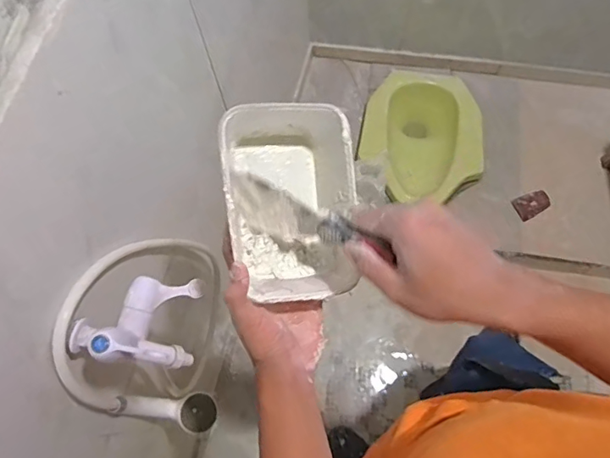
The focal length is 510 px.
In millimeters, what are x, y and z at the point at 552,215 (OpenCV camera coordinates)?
(725, -41, 1468)

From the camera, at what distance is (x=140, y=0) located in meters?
0.62

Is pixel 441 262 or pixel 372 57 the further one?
pixel 372 57

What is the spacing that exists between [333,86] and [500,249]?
2.337 ft

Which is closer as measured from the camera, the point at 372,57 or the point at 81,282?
the point at 81,282

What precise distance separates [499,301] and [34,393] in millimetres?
489

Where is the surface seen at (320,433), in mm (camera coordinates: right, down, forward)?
(15, 190, 466)

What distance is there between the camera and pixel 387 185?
56.65 inches

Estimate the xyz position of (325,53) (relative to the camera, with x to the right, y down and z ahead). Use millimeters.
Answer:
(66, -555, 1619)

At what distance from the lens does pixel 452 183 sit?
1.44 meters

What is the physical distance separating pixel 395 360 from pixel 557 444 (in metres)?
1.14

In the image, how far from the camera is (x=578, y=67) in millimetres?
1496

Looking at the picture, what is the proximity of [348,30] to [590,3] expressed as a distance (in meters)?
0.65

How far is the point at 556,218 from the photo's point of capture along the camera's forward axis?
1.47 metres

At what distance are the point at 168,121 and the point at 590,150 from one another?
1322 millimetres

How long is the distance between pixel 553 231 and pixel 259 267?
1.22m

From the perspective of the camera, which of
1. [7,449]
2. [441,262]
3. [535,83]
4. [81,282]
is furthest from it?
[535,83]

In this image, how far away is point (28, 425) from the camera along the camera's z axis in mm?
555

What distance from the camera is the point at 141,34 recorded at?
0.64 m

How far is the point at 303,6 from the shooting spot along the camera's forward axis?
4.858 ft

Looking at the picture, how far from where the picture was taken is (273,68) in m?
1.62

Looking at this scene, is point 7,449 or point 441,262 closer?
point 441,262

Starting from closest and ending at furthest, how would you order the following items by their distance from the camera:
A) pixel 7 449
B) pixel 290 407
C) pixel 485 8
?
pixel 290 407
pixel 7 449
pixel 485 8
